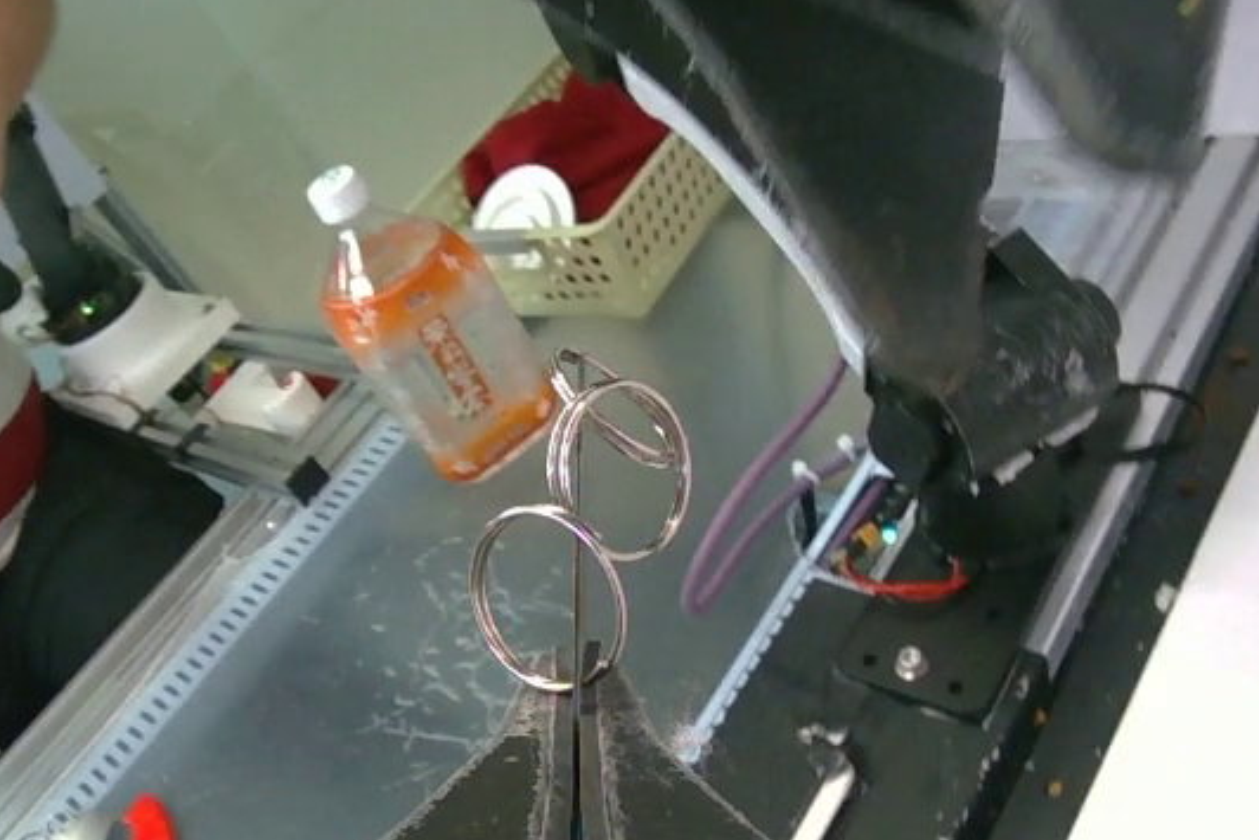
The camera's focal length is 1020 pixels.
1. What width must the gripper clear to close on the orange bottle?
A. 9.3 centimeters
B. 16.4 centimeters
A
2. How long is the orange bottle, measured along its longest visible side?
A. 39.4 centimeters
B. 78.5 centimeters
C. 19.8 centimeters
D. 156.3 centimeters
C
3. Which is the far one, the red cloth located at (583, 136) or the orange bottle?
A. the orange bottle
B. the red cloth
B
4. how far apart the red cloth located at (583, 136) and the orange bottle located at (429, 332)
A. 19.5 centimeters
B. 30.0 centimeters
B
